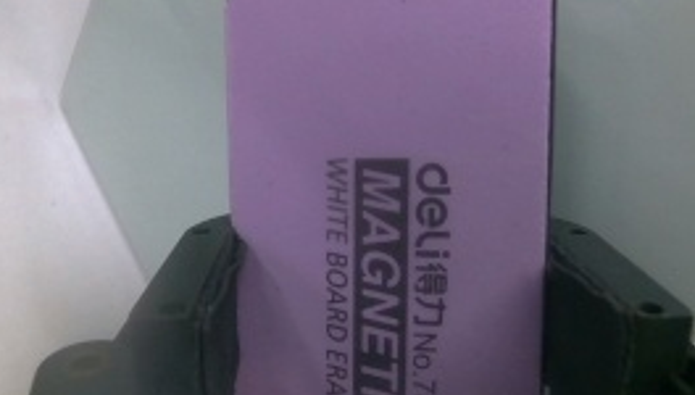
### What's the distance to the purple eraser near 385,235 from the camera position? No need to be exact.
8 centimetres

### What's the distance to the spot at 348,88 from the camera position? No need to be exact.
9 centimetres

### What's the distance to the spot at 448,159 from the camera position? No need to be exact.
8 centimetres

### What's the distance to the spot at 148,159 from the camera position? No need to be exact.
20 centimetres

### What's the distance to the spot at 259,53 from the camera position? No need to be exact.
9 centimetres

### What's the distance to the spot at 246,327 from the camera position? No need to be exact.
9 centimetres

